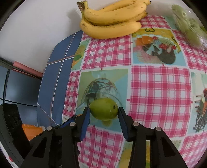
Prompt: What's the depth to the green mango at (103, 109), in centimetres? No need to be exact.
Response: 11 cm

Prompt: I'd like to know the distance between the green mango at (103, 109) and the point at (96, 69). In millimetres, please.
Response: 94 mm

